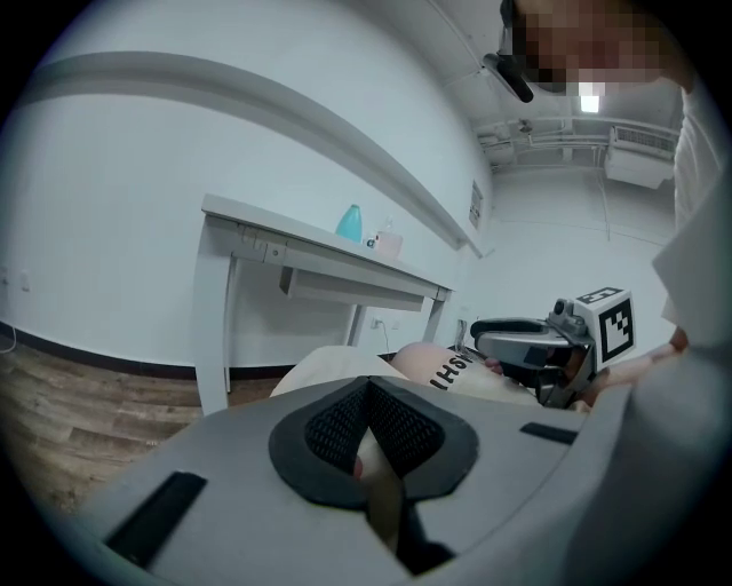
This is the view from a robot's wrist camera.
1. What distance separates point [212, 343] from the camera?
21.7 cm
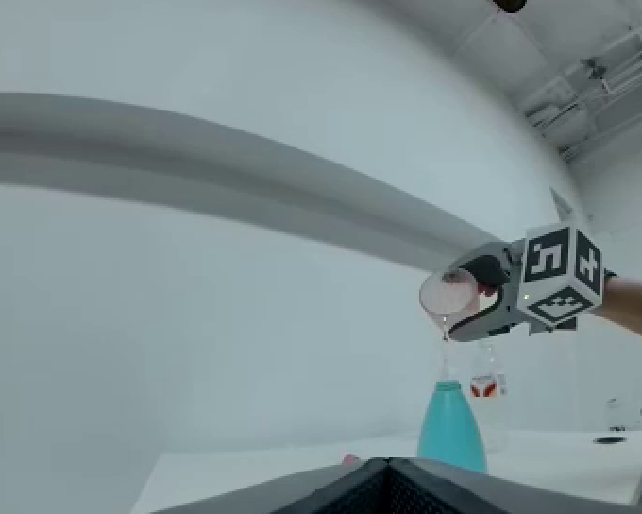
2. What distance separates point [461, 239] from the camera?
107.9 cm
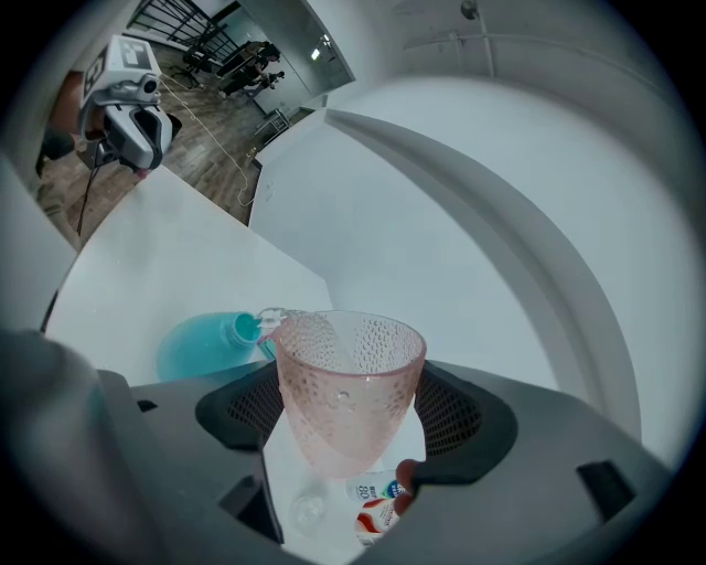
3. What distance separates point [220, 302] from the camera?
22.5 cm
